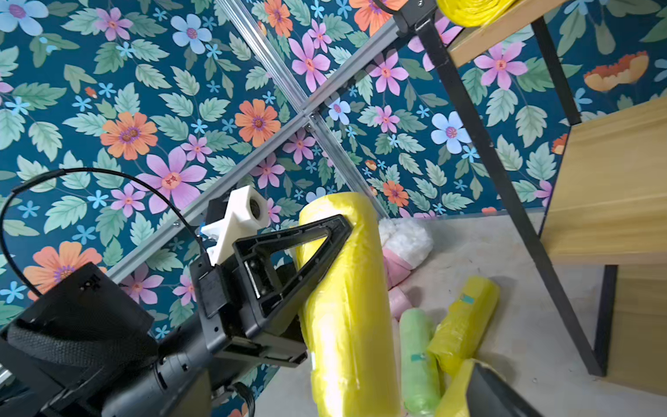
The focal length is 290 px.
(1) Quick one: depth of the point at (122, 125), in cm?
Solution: I'd say 63.8 cm.
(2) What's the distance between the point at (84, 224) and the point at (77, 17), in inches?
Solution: Straight line: 15.8 in.
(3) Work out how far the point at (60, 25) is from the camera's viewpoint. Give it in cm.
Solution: 60.0 cm.
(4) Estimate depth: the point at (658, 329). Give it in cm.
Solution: Roughly 29.5 cm.
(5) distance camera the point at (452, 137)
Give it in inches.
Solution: I'd say 23.7 in.
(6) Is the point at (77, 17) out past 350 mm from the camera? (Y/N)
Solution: Y
